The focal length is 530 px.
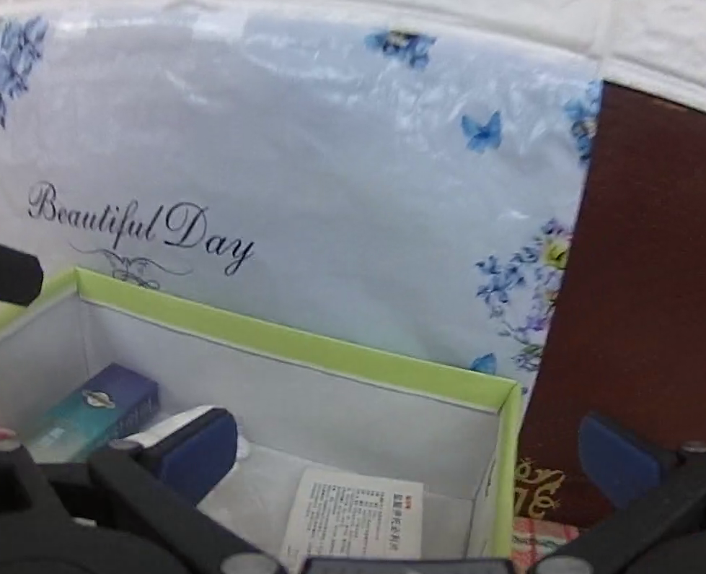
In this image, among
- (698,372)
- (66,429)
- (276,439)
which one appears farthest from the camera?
(276,439)

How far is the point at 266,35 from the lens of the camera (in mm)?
239

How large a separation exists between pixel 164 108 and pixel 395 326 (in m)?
0.17

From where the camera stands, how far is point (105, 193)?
0.955ft

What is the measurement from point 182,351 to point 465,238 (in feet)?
0.57

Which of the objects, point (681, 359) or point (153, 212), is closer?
point (681, 359)

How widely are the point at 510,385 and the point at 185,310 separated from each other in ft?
0.60

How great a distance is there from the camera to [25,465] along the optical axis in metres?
0.08

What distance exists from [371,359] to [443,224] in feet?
0.25

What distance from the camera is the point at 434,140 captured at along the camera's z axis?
0.770ft

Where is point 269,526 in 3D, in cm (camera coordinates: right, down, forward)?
(-4.6, 12.6, 26.3)

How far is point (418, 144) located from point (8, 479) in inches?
8.27

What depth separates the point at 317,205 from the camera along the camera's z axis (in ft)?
0.85

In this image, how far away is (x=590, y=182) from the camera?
0.22m

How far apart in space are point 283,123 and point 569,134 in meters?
0.13

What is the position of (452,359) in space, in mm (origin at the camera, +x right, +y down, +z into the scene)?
(50, 37, 268)

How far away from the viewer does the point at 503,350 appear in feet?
0.85

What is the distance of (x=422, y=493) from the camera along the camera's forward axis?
274 mm

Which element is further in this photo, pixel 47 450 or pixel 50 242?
pixel 50 242

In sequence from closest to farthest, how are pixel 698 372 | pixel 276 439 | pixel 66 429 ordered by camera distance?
pixel 698 372
pixel 66 429
pixel 276 439

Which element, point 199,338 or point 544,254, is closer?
point 544,254

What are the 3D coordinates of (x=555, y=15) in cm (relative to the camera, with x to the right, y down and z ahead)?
(9.5, -13.1, 22.1)

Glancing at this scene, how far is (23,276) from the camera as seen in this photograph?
0.16 metres
